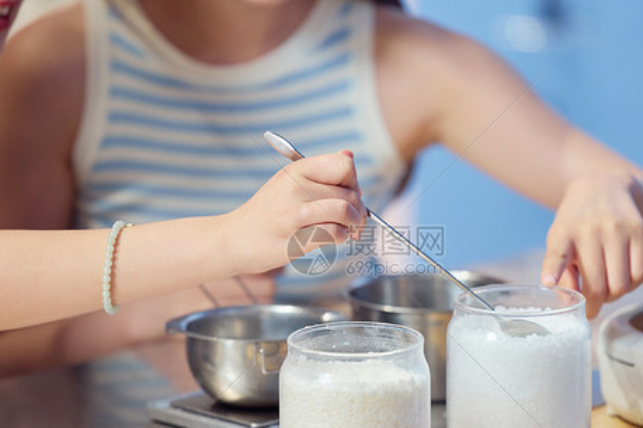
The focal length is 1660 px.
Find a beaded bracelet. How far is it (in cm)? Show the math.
Position in the image: (110, 267)
Edges: (105, 312), (120, 219)
Span in pixels = sqrt((120 - 105)**2 + (312 - 219)**2) = 94 px
True span ~ 6.7 cm
Distance = focal length * true span / span in pixels = 1660 * 6.7 / 94 = 118.3 cm
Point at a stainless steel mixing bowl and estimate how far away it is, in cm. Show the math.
Position in the image: (243, 348)
Edges: (190, 366), (343, 316)
Span in pixels = sqrt((343 - 190)**2 + (366 - 316)**2) = 161 px
True span ~ 12.1 cm
Distance = focal length * true span / span in pixels = 1660 * 12.1 / 161 = 124.8 cm
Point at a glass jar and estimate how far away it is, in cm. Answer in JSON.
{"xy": [518, 388], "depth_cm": 112.8}
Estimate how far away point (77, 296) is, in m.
1.194
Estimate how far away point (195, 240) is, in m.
1.153
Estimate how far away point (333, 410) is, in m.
1.044
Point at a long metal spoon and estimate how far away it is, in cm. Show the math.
Position in the image: (506, 324)
Edges: (264, 134), (548, 333)
Span in pixels = sqrt((548 - 264)**2 + (333 - 134)**2) = 347 px
True span ~ 23.6 cm
Distance = focal length * true span / span in pixels = 1660 * 23.6 / 347 = 112.9 cm
